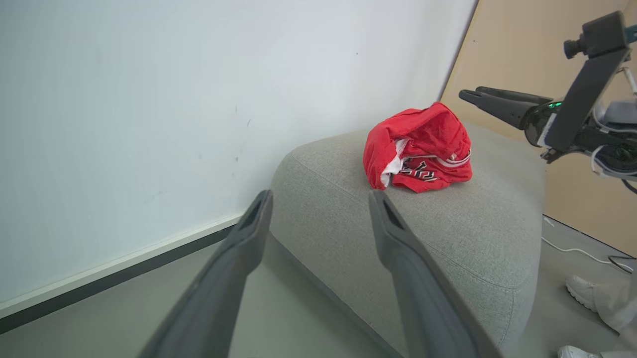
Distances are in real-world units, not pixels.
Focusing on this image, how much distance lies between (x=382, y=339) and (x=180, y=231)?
0.527 m

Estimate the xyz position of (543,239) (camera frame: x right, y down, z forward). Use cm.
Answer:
(102.4, 22.5, 107.8)

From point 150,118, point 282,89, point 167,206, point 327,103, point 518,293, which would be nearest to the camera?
point 518,293

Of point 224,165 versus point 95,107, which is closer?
point 95,107

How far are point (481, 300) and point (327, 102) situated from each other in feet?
2.119

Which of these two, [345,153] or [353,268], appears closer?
[353,268]

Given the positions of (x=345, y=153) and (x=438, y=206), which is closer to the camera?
(x=438, y=206)

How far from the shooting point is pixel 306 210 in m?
0.512

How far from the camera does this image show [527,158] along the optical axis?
836mm

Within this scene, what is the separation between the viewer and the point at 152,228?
542mm

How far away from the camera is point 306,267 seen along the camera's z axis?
0.551m

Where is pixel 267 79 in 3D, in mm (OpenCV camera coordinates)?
(-130, -269, 575)

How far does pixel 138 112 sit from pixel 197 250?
15.38 inches

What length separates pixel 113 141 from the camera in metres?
0.411

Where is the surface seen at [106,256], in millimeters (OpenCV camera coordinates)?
(-458, 141, 491)

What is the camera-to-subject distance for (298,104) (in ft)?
2.243

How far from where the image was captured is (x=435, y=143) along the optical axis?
17.68 inches

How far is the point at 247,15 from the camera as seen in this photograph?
0.471m

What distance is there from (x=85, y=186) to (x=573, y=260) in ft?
5.379

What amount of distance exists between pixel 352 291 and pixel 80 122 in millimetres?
558

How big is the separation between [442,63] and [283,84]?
3.359 ft

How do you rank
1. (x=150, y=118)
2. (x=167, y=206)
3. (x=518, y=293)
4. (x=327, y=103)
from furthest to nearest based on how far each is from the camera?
(x=327, y=103), (x=167, y=206), (x=150, y=118), (x=518, y=293)

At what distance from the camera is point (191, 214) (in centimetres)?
59.9
